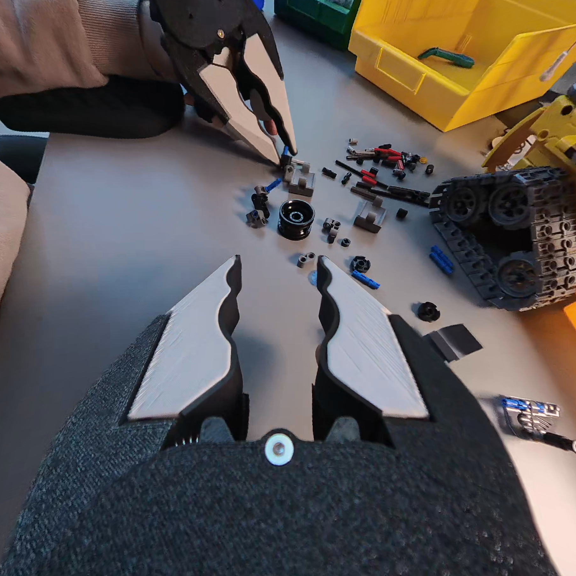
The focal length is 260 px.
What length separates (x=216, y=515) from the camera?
43 millimetres

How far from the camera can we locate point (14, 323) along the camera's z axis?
164 millimetres

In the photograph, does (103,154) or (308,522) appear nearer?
(308,522)

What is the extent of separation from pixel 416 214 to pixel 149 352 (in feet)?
0.880

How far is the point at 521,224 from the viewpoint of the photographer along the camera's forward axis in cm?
19.2

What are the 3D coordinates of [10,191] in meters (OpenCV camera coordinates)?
(-0.222, -0.077, 0.198)

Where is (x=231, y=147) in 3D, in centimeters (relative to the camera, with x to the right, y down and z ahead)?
(-6.3, -15.6, 27.9)

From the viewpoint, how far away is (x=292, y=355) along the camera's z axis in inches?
6.93

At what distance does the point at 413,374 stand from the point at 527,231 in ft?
0.790

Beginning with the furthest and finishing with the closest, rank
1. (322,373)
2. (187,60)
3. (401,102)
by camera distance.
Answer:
(401,102)
(187,60)
(322,373)

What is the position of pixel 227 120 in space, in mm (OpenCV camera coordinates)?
(-56, -155, 232)

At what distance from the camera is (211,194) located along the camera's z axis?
9.48 inches

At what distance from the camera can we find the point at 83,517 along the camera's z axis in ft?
0.140

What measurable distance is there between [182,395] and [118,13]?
34.5cm

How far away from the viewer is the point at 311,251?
0.222 meters

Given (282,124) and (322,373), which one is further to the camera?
(282,124)

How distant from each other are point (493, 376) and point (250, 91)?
32.8cm

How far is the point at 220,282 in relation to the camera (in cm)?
11.0

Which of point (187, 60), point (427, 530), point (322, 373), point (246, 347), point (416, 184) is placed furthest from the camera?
point (416, 184)

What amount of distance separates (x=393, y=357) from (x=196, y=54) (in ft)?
0.909

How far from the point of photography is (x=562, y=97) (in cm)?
17.4

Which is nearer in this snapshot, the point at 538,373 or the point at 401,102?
the point at 538,373

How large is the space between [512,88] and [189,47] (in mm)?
403
